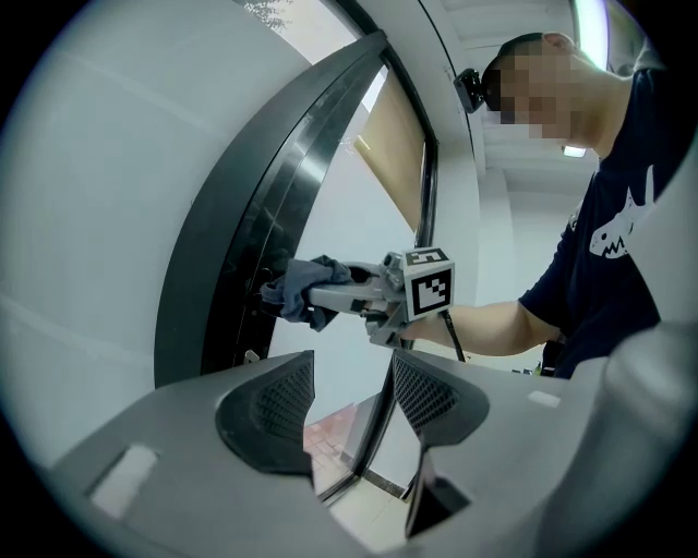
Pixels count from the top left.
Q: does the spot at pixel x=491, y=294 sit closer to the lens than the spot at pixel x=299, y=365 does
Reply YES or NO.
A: NO
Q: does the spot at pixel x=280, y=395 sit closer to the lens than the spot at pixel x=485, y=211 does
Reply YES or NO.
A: YES
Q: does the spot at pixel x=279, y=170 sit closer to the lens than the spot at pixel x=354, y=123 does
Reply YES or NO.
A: YES
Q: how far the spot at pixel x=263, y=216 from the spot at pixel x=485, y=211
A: 1770 millimetres
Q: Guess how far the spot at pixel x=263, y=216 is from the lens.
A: 216 millimetres
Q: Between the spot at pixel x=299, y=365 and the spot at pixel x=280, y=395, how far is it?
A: 17 millimetres
